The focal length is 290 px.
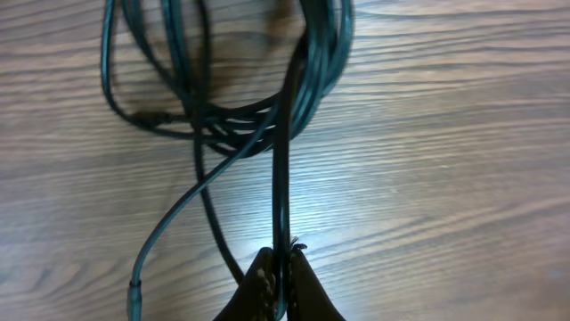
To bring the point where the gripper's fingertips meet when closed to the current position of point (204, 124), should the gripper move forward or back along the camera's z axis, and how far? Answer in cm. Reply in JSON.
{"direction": "forward", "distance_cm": 9.9}

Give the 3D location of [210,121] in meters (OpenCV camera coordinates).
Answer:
(-0.050, -0.026, 0.193)

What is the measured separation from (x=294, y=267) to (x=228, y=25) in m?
0.149

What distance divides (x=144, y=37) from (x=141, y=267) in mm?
183

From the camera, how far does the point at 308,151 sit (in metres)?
0.210

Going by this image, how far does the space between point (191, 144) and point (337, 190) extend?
0.377ft

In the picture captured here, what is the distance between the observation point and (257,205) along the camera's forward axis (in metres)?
0.227

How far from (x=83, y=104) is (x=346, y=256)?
0.761 ft

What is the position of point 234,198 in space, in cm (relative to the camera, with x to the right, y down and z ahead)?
(-3.9, 2.8, 22.2)

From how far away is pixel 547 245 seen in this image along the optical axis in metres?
0.271

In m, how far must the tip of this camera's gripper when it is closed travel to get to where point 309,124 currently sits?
0.123

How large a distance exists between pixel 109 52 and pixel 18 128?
0.275 feet

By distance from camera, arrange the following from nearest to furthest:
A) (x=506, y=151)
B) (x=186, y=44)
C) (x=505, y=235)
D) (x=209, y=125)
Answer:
(x=186, y=44) < (x=209, y=125) < (x=506, y=151) < (x=505, y=235)

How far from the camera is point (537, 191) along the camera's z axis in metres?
0.243

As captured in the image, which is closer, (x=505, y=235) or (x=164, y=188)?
(x=164, y=188)

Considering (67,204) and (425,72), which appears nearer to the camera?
(425,72)

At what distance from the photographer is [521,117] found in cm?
21.3

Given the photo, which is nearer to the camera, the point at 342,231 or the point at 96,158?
the point at 96,158

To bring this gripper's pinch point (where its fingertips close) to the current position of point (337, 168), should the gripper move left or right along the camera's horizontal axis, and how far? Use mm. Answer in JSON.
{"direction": "right", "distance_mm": 39}

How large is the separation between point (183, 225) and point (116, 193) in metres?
0.054

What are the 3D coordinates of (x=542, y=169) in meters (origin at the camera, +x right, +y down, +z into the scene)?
(0.210, 0.007, 0.234)

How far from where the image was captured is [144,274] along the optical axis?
0.811ft

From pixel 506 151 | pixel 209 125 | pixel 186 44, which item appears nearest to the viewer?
pixel 186 44

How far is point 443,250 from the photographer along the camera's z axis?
0.862ft

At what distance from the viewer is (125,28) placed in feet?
0.552

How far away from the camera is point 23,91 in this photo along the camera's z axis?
178 millimetres

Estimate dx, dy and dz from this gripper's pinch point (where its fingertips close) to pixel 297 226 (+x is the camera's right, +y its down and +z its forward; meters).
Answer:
(0.010, 0.019, 0.143)
